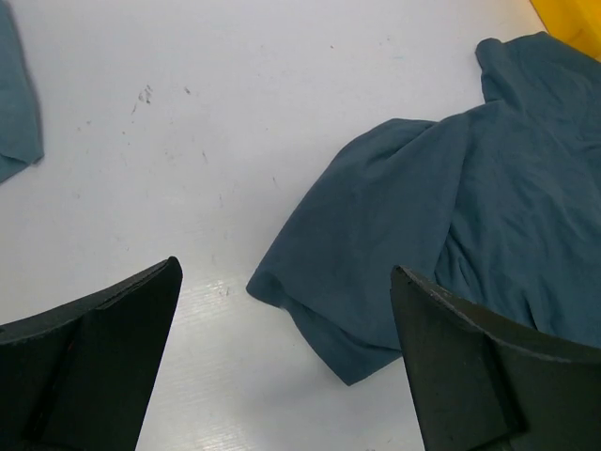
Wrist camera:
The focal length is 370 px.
Report the depth value at the point at (284, 272). (Unit: centimetres) Just the number.
39.3
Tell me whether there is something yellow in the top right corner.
Yes, part of something yellow is visible in the top right corner.
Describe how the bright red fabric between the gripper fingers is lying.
The fabric there is dark blue-grey rather than bright red, and it lies loosely folded on the white surface.
depth of point (350, 291)
(Unit: centimetres) Just the number.
39.7
Guess how far point (558, 115) is from the lens. (Unit: centimetres) Just the number.
49.2
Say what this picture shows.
Two dark gripper fingers reach over a scuffed white surface with folded dark blue-grey fabric on it, more fabric at the left edge, and a bit of something yellow in the top right corner.
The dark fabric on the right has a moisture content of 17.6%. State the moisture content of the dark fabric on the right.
The moisture content of the dark fabric on the right is 17.6%.
